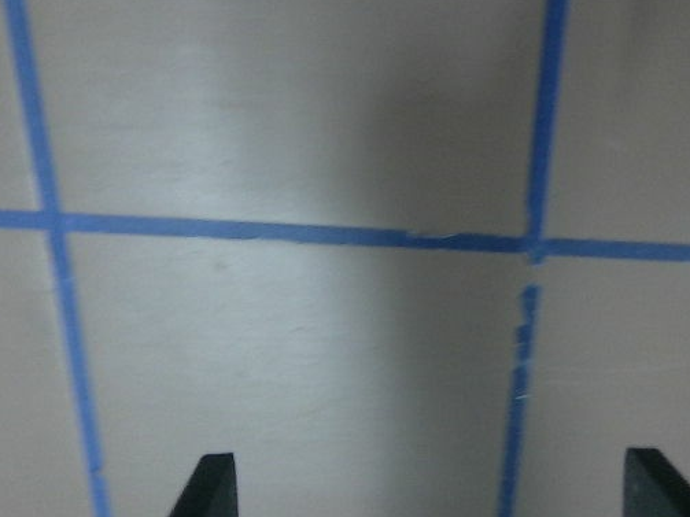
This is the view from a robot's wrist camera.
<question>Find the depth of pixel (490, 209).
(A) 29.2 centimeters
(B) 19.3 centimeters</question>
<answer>(A) 29.2 centimeters</answer>
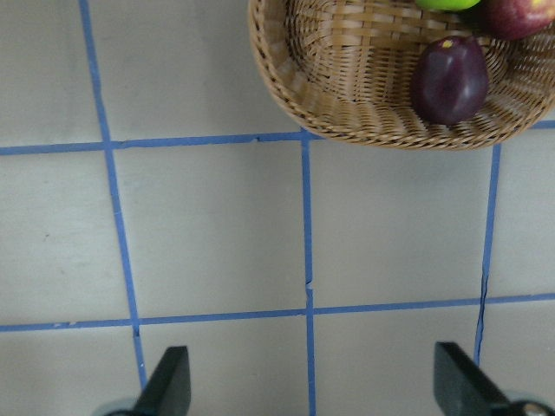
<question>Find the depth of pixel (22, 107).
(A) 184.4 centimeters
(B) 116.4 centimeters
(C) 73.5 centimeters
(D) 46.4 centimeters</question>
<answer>(D) 46.4 centimeters</answer>
